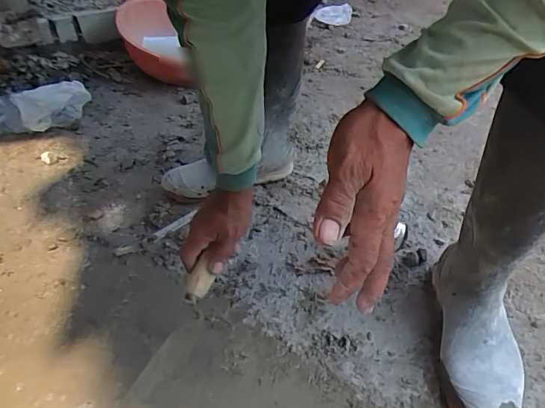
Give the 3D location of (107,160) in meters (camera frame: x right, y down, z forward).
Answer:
(-0.393, -0.104, 1.017)

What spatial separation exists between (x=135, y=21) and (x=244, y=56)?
39.11 inches

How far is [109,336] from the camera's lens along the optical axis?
66.5 centimetres

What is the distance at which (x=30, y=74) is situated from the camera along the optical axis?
138.6cm

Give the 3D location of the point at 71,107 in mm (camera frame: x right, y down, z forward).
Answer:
(-546, -263, 1161)

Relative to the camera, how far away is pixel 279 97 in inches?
29.74

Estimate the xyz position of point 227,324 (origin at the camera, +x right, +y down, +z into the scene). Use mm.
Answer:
(-72, 191, 673)

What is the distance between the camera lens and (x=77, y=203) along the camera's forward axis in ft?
2.98

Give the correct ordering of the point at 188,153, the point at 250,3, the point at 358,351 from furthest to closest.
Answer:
the point at 188,153
the point at 358,351
the point at 250,3

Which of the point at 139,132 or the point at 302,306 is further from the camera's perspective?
the point at 139,132

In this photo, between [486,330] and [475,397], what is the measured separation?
8.8 cm

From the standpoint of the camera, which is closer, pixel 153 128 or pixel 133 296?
pixel 133 296

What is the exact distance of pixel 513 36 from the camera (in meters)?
0.29

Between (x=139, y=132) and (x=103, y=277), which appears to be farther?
(x=139, y=132)

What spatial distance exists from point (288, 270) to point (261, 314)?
99mm

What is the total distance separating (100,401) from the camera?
0.59 metres

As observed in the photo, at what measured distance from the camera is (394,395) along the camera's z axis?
1.897 feet

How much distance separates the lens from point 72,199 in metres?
0.91

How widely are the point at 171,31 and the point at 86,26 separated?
313mm

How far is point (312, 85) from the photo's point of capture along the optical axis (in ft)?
4.04

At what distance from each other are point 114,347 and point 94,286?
5.01 inches

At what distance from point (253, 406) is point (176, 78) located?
95.8 centimetres

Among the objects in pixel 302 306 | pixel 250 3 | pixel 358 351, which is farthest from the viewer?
pixel 302 306
